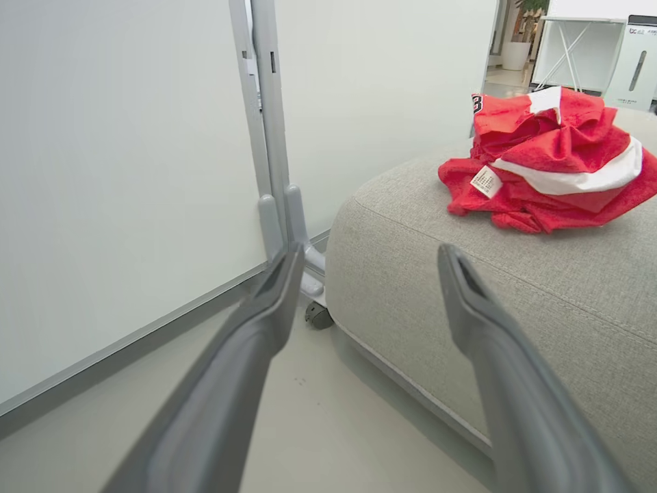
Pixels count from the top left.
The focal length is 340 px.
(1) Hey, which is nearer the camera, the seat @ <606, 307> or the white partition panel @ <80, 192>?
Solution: The seat, I think.
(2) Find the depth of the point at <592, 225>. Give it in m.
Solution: 0.313 m or so.
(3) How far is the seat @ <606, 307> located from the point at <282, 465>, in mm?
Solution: Just about 461 mm.
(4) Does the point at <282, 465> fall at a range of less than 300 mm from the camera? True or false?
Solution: False.
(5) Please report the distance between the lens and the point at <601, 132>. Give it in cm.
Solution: Depth: 29.7 cm.
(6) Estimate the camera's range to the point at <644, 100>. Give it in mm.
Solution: About 2378 mm from the camera.
